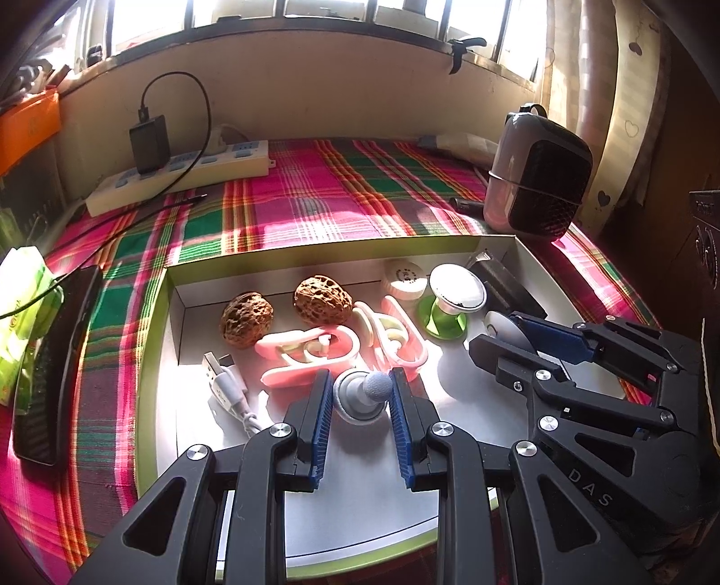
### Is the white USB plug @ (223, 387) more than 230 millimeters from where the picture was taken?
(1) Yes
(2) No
2

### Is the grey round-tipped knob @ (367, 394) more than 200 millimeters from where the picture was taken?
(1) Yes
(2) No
2

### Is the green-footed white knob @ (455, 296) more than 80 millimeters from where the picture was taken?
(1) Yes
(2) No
1

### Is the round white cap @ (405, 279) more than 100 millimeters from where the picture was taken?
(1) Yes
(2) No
1

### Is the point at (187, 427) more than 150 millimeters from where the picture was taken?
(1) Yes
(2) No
2

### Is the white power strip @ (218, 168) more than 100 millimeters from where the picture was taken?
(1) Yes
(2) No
1

